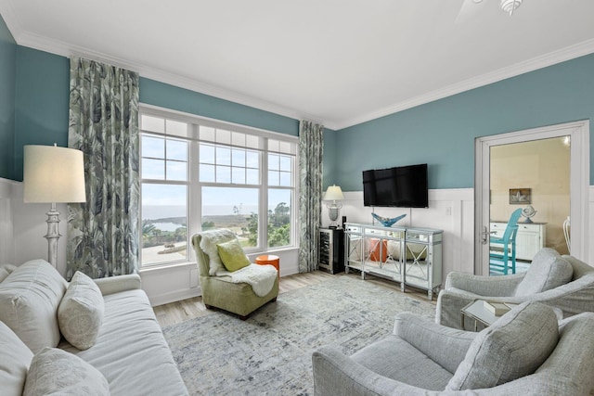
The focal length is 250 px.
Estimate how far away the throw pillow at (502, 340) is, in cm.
82.4
